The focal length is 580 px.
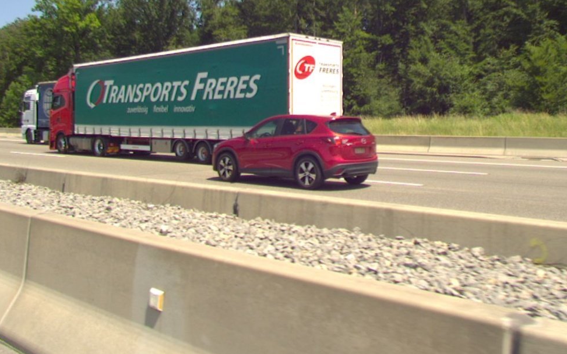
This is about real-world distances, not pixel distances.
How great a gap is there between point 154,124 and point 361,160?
1269 cm

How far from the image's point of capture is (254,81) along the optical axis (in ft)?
59.7

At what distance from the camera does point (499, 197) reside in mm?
11317

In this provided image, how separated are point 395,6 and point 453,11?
25.8ft

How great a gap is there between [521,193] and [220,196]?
6.16 m

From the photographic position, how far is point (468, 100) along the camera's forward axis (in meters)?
47.0

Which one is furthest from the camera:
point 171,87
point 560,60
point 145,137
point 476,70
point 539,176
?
point 476,70

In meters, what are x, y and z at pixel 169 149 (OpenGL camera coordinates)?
(-4.23, 0.99, -21.77)

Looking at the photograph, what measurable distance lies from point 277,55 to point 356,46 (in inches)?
97.6

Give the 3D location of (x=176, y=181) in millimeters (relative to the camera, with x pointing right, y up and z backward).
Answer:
(-2720, -111, -15033)

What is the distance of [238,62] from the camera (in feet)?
61.5

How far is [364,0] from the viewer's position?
76219mm

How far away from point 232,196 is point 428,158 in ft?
13.0

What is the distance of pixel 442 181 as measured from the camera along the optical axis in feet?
35.1

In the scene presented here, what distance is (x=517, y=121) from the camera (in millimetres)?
37043

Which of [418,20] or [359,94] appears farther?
[418,20]

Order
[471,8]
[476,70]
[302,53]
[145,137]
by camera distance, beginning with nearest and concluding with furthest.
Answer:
1. [302,53]
2. [145,137]
3. [476,70]
4. [471,8]

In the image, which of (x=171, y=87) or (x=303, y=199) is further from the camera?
(x=171, y=87)

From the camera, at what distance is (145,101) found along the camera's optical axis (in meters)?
22.5

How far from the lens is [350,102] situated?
53.6ft

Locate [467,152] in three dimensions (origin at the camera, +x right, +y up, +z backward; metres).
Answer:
(3.56, 0.46, -11.15)

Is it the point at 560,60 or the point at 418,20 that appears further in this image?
the point at 418,20

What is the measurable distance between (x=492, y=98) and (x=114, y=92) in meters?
39.8
